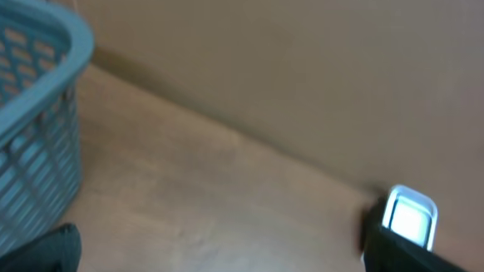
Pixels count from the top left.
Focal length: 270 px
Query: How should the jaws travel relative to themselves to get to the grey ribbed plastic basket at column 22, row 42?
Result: You'd move 220 millimetres left, 42 millimetres up and 246 millimetres forward.
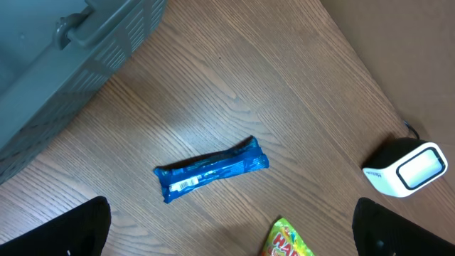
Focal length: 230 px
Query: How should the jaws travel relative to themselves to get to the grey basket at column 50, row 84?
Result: You'd move 126 millimetres left, 29 millimetres up and 88 millimetres forward.
